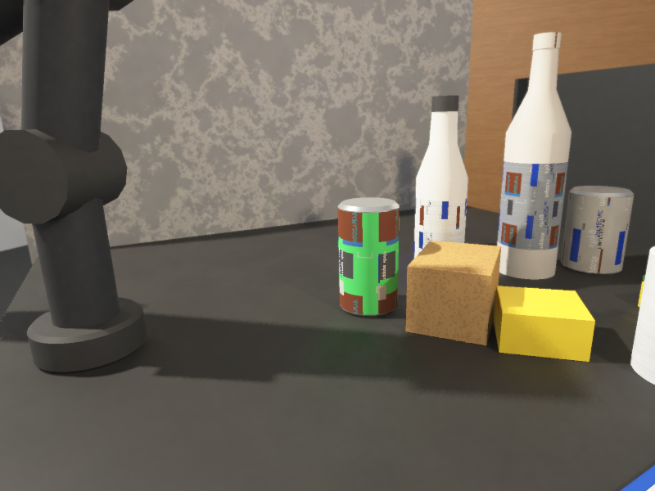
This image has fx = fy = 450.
I'd like the distance from the camera to the bottle seen at (535, 171).
a: 265 mm
b: 556 mm
c: 60 mm
d: 126 mm
b

Estimate the distance from the camera to the can seen at (596, 229).
a: 378 mm
b: 581 mm
b

What depth would a depth sensor at the camera report for the box seen at (543, 323)?
a: 665 mm
b: 393 mm
c: 233 mm
d: 1125 mm
b

